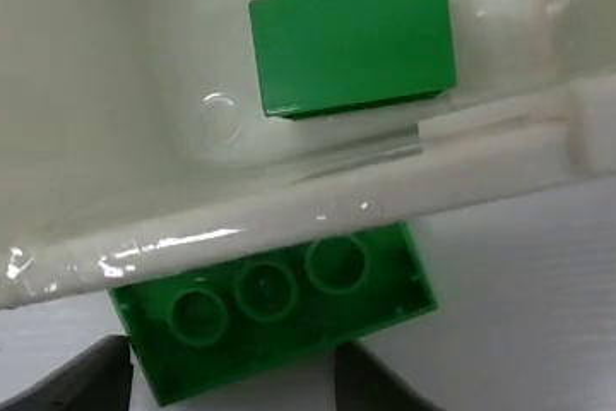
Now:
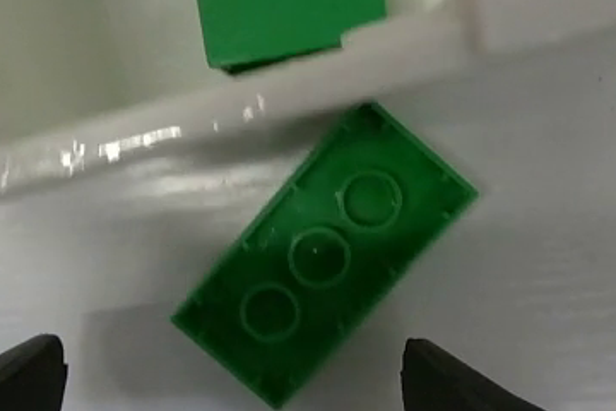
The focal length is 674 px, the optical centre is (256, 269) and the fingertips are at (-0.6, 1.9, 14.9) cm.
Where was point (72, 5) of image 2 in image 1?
[124, 43]
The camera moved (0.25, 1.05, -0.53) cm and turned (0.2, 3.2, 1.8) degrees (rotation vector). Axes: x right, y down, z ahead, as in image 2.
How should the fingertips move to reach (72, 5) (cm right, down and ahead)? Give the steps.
In image 1: (124, 43)
Lens distortion: small
With the camera's turn undone = (124, 43) rotated by (-0.2, -3.2, -1.8) degrees = (77, 48)
Disparity in y = 48 - 5 = 43 px
Pixels from centre = 48 - 269 = -221 px
Depth = (focal length · move down - pixels from centre · move ahead) / disparity = (674 · 1.05 - (-221) · (-0.53)) / 43 = (707.7 - 117.13) / 43 = 590.57 / 43 = 13.7 cm
Right of the camera = (x - centre x) · depth / focal length = (72 - 256) · 13.7 / 674 = -3.7 cm
Down from the camera = (y - centre y) · depth / focal length = (5 - 269) · 13.7 / 674 = -5.4 cm
Offset = (right, down, depth) - fingertips = (-3.7, -5.4, 13.7) - (-0.6, 1.9, 14.9) = (-3.1, -7.3, -1.2) cm
Between the fingers? no
